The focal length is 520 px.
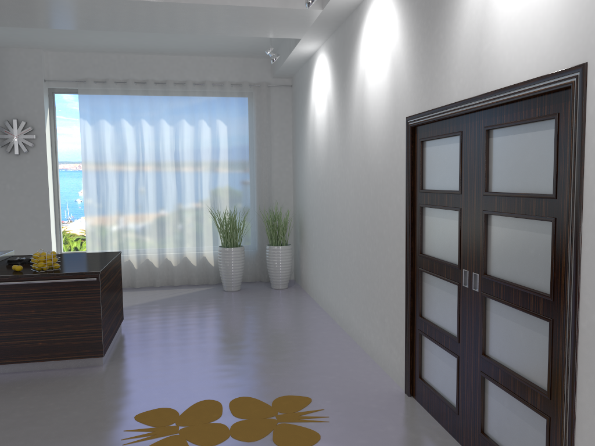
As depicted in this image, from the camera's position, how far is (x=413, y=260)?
3.74 m

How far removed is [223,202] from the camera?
315 inches

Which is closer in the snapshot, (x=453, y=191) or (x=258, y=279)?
(x=453, y=191)

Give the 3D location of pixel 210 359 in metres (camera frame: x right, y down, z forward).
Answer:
(-0.80, 1.24, 4.69)

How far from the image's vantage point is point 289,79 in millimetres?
8111

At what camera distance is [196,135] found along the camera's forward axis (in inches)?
308

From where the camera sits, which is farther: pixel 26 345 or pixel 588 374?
pixel 26 345

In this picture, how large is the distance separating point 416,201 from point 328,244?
250cm

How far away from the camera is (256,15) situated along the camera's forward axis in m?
4.96

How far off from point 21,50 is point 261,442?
6614 millimetres

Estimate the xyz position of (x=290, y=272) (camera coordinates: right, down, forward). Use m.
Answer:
(-0.11, 0.74, 7.68)

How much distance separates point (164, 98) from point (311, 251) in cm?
322

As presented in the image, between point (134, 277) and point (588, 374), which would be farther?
point (134, 277)

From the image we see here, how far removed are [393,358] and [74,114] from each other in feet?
19.8

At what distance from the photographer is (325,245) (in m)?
6.23

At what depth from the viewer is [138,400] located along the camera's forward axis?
3820 mm

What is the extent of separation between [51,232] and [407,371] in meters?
5.80

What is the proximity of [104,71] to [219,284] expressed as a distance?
362 cm

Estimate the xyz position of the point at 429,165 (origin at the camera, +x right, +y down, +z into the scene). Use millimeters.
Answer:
(889, -387, 3481)

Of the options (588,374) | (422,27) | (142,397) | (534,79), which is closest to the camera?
(588,374)

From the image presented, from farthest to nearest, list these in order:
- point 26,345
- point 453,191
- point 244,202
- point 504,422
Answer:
point 244,202, point 26,345, point 453,191, point 504,422

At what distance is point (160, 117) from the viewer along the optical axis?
774 cm

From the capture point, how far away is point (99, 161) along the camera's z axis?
7.59 m
